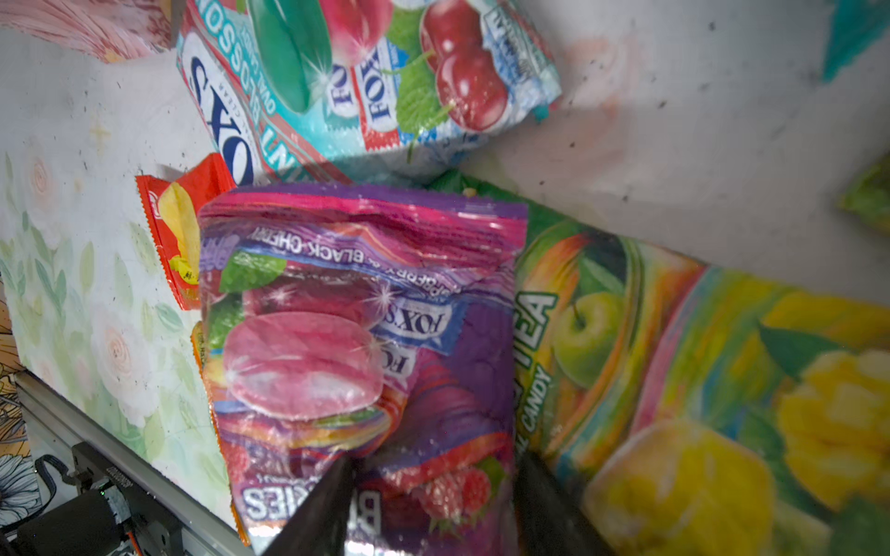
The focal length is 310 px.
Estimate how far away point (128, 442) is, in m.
0.30
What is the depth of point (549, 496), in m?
0.07
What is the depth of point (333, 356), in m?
0.08
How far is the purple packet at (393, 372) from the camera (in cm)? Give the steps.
Physical size: about 8.4 cm
Endpoints: (206, 366), (513, 376)
Size in pixels = sqrt((513 - 206)^2 + (376 - 366)^2) = 307 px
Depth = focal length * physical size / size in pixels = 310 * 8.4 / 307 = 8.5 cm
